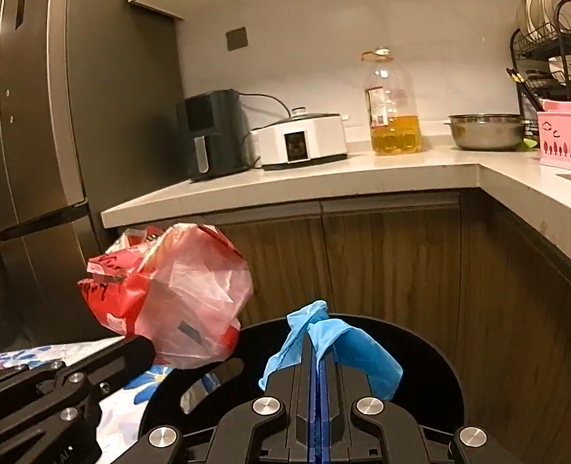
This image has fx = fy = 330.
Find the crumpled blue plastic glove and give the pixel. (337, 344)
